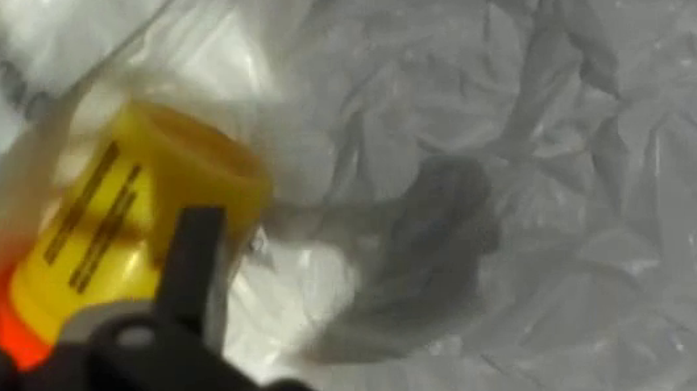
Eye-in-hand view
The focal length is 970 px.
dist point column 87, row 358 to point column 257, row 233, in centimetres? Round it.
11 cm
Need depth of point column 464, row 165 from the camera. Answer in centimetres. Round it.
23 cm
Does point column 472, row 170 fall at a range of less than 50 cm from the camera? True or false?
True
